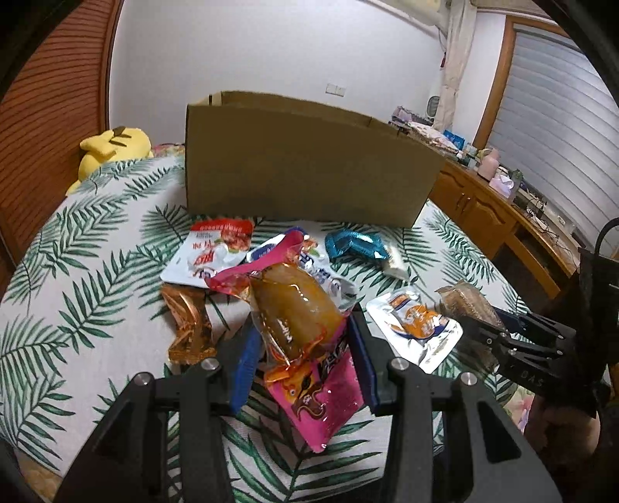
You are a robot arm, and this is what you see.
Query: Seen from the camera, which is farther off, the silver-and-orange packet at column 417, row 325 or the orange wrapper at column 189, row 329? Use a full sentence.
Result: When the silver-and-orange packet at column 417, row 325 and the orange wrapper at column 189, row 329 are compared by camera distance, the farther is the silver-and-orange packet.
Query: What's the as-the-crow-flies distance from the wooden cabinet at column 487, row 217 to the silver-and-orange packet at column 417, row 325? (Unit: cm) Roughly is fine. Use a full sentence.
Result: Measured in 3D, the distance from the wooden cabinet at column 487, row 217 to the silver-and-orange packet at column 417, row 325 is 136 centimeters.
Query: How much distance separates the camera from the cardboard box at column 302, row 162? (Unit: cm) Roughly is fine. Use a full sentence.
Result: The estimated depth of the cardboard box at column 302, row 162 from the camera is 23 centimeters.
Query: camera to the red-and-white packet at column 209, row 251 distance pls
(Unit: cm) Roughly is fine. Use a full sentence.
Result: The distance from the camera to the red-and-white packet at column 209, row 251 is 18 centimeters.
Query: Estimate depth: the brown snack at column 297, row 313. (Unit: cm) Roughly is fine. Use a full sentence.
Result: The brown snack at column 297, row 313 appears at a camera distance of 10 centimeters.
